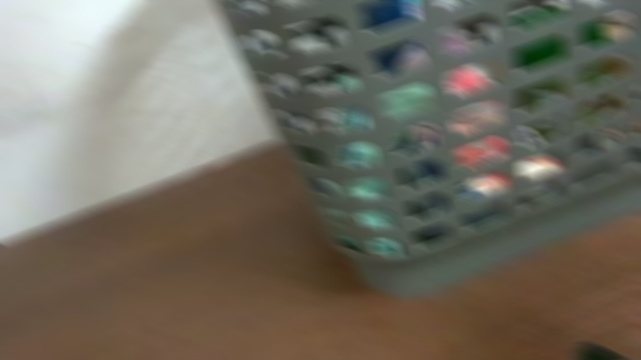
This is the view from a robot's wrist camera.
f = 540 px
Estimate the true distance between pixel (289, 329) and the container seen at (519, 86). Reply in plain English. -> My estimate is 20.9 cm.
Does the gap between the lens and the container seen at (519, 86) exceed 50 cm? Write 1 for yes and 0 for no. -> 0
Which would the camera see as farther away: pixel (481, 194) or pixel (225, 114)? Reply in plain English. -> Pixel (225, 114) sits farther back.
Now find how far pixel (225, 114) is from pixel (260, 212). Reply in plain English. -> I get 15.4 cm.
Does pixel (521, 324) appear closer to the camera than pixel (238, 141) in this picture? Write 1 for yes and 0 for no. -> 1
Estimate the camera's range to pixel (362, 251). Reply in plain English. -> Pixel (362, 251) sits about 33.2 cm away.
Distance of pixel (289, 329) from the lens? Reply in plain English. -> The depth is 36.0 cm.
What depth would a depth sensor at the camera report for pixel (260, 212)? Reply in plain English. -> I'd estimate 50.5 cm.
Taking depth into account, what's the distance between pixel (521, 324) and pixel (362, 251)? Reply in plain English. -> roughly 10.1 cm
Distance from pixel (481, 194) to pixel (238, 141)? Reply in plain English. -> My estimate is 36.6 cm.
